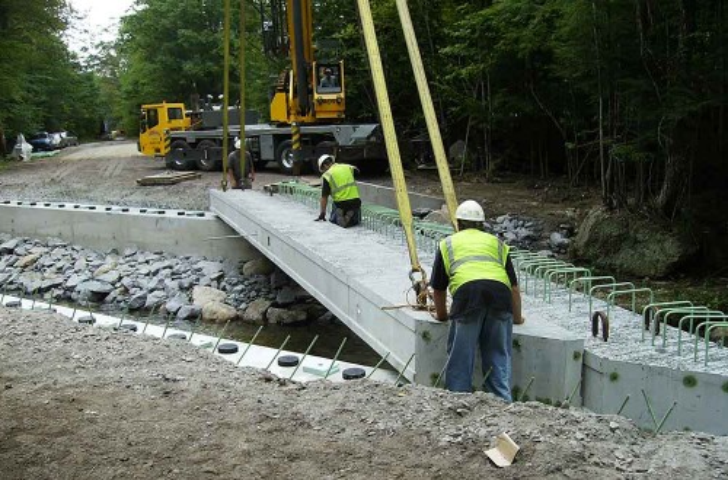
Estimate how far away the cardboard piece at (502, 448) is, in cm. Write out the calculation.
Edge pixels: (512, 439), (493, 463)
Real size ≈ 15.4 cm
Size in pixels = sqrt((512 - 493)^2 + (463 - 439)^2) = 31 px
Focal length ≈ 750 px
Depth = focal length * real size / size in pixels = 750 * 15.4 / 31 = 372.6 cm
